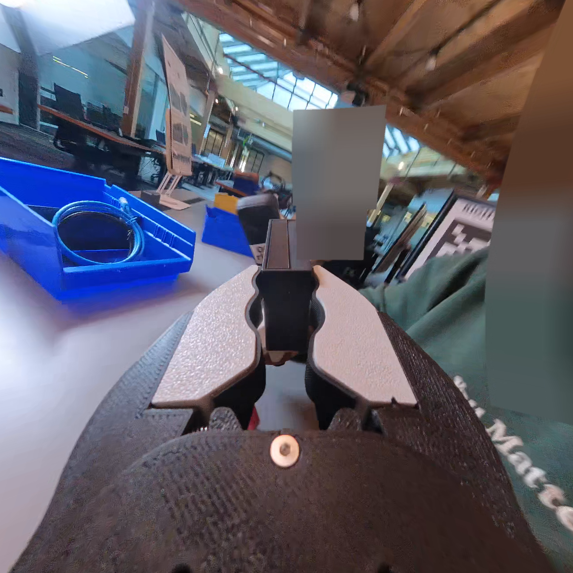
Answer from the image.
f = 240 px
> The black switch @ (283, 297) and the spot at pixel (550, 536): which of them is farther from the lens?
the spot at pixel (550, 536)
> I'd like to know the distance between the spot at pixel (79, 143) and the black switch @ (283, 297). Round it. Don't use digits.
three hundred ninety-seven centimetres
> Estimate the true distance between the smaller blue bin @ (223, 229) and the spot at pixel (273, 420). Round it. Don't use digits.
sixty-seven centimetres
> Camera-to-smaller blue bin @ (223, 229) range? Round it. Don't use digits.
eighty-two centimetres
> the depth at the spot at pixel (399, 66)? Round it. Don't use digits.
three hundred eighty-four centimetres
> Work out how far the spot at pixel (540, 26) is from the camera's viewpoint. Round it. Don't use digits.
two hundred fifty-three centimetres
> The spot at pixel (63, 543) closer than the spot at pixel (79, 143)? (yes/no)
yes
